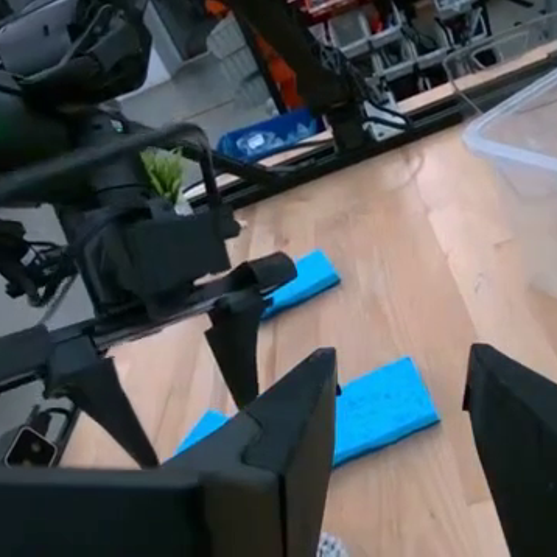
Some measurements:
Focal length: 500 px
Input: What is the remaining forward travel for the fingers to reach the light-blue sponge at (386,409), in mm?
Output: Approximately 219 mm.
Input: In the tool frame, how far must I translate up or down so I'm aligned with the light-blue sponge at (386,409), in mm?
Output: 165 mm down.
